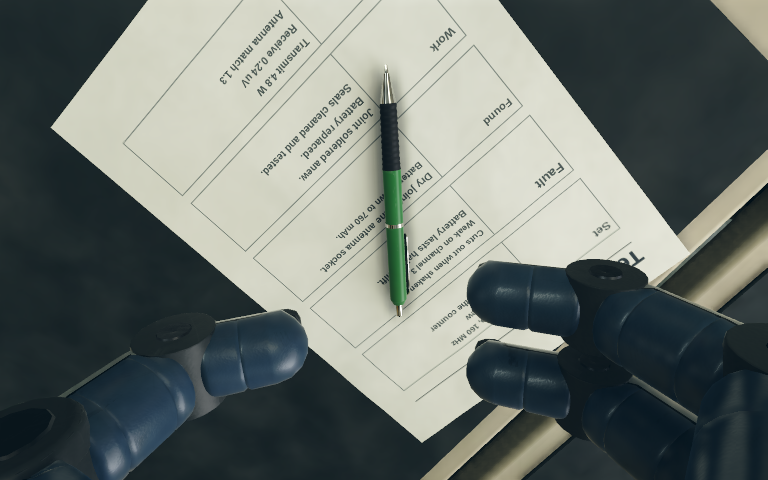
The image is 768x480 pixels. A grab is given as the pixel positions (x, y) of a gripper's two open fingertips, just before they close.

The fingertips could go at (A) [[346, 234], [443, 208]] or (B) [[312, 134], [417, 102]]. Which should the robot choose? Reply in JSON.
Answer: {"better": "A", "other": "off_balance"}

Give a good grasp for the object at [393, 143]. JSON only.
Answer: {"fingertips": [[364, 203], [422, 200]]}

